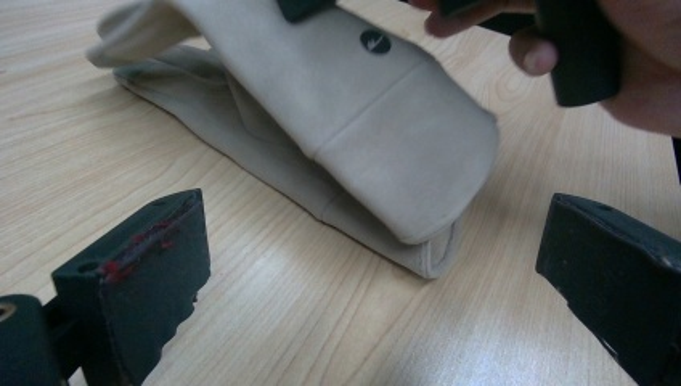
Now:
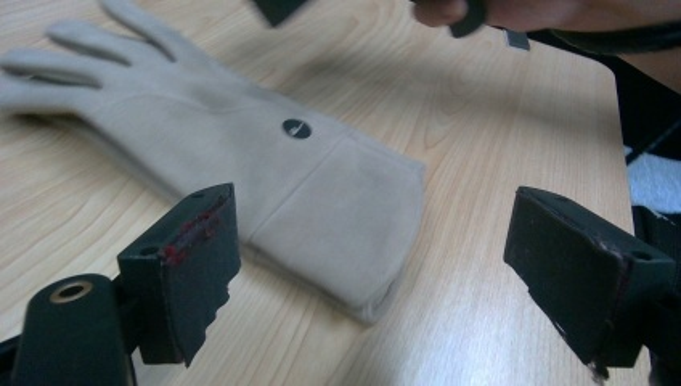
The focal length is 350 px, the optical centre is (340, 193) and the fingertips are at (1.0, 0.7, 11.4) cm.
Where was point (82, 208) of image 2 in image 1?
[171, 167]
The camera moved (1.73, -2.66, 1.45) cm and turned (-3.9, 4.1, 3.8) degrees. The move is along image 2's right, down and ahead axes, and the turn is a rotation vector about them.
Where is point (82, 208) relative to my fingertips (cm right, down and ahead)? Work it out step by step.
Same point in image 1: (171, 167)
Lens distortion: small
Corrected for the turn = (171, 167) rotated by (3.9, -4.1, -3.8) degrees = (135, 154)
Shift in y = 154 - 208 = -54 px
Pixels from centre = 154 - 193 = -39 px
Depth = (focal length × move down - pixels from centre × move ahead) / shift = (350 × (-2.66) - (-39) × 1.45) / (-54) = (-931 - (-56.55)) / (-54) = -874.45 / (-54) = 16.2 cm
Right of the camera ≈ -12.1 cm
Down from the camera ≈ 0.7 cm
From the fingertips = (right, down, depth) - fingertips = (-12.1, 0.7, 16.2) - (1.0, 0.7, 11.4) = (-13.1, 0.0, 4.8) cm
If I closed now, would that point be between the fingertips? no
